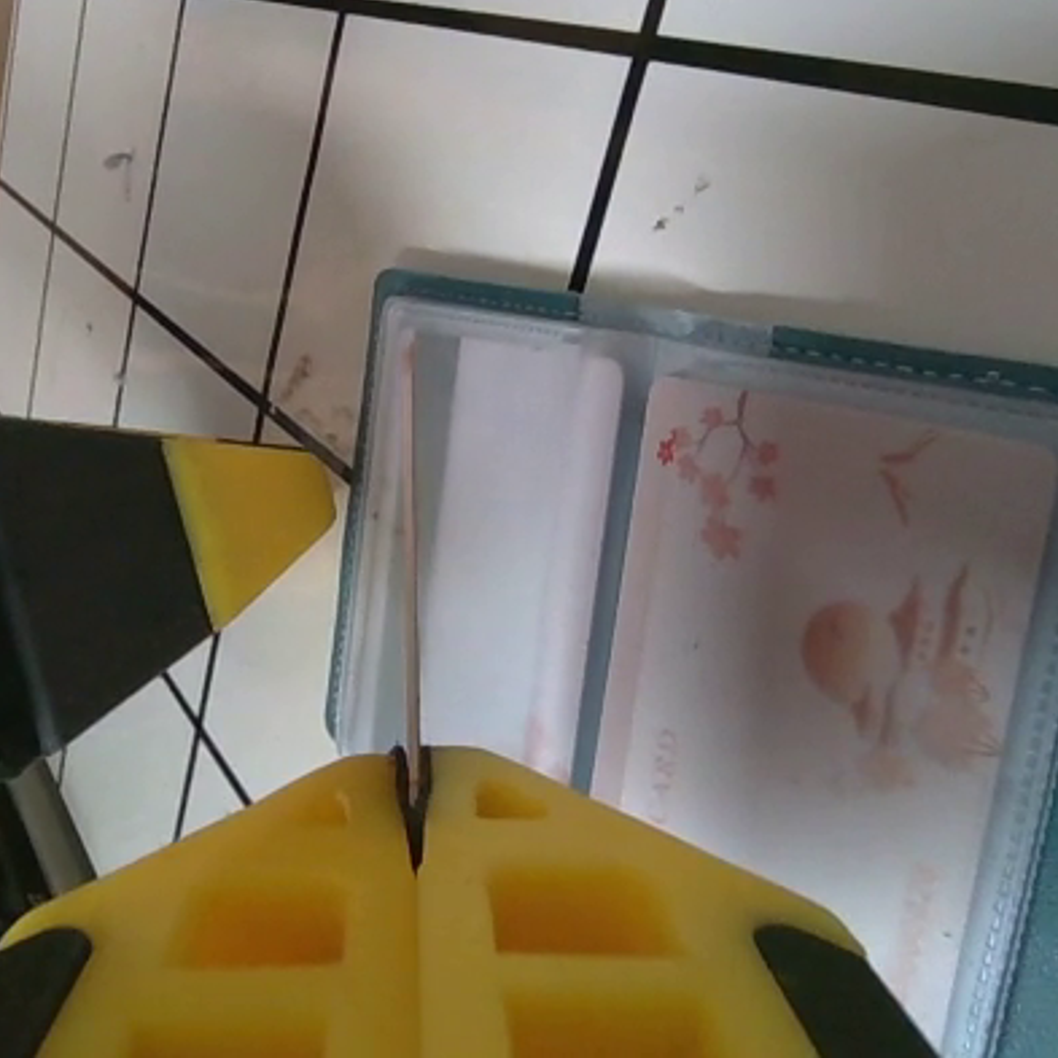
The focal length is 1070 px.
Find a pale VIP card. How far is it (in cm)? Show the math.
Location: (835, 561)
Endpoints: (613, 667), (1001, 745)
Span in pixels = sqrt((1001 - 613)^2 + (745 - 667)^2) = 396 px
Actual span: about 5.6 cm
Distance = focal length * actual span / span in pixels = 1070 * 5.6 / 396 = 15.1 cm
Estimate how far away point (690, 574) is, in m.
0.159
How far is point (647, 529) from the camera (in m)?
0.167
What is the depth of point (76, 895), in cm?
6.8
